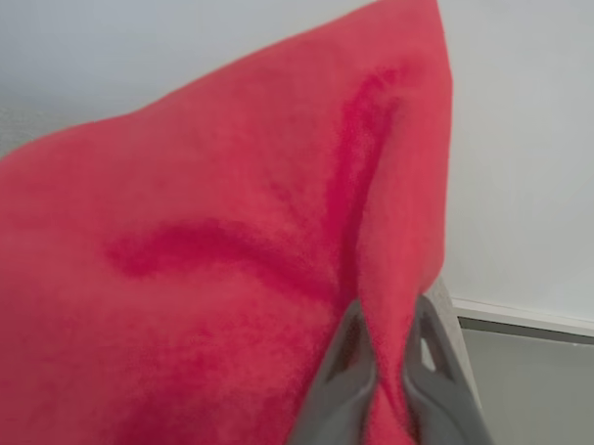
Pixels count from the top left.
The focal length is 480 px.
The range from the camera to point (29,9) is 34cm.
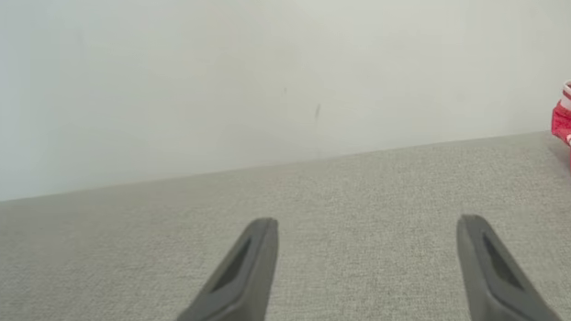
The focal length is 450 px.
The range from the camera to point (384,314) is 22cm.
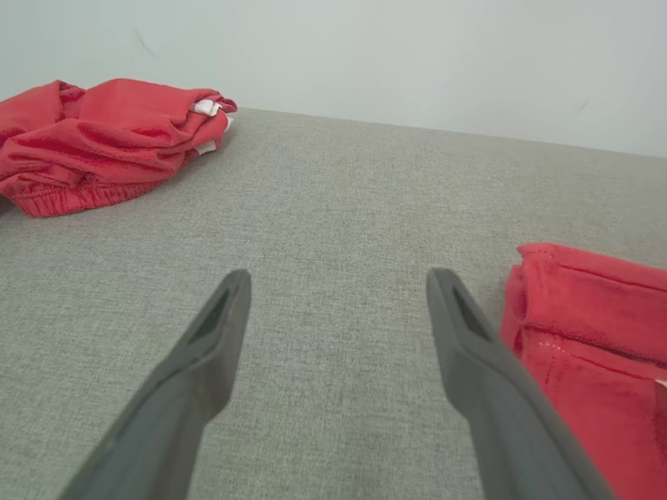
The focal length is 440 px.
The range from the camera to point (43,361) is 19cm.
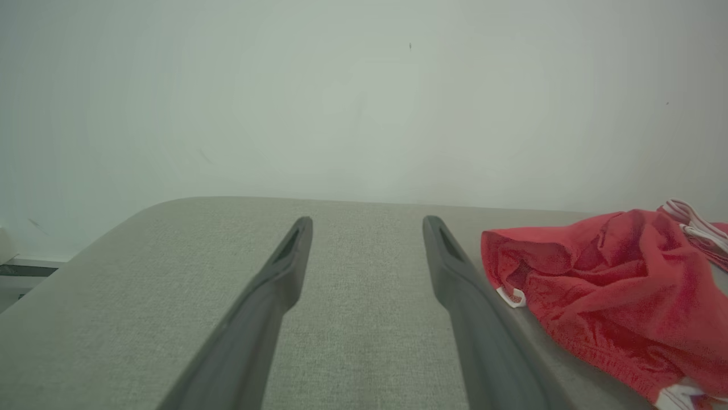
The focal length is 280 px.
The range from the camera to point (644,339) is 19cm.
